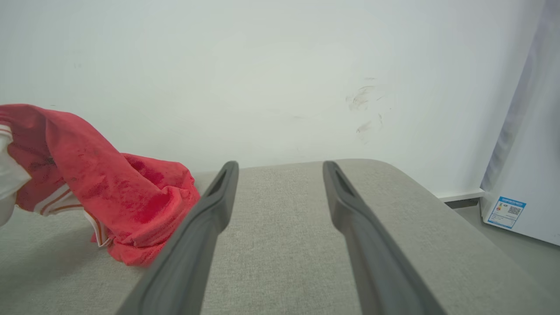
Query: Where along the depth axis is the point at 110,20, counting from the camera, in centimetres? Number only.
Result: 48.1
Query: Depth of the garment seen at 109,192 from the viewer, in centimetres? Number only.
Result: 24.5
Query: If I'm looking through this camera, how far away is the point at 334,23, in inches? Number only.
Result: 21.0
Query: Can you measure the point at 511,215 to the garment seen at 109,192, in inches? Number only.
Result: 41.5
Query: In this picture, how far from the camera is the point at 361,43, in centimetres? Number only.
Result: 55.8
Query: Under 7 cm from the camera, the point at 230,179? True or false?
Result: false
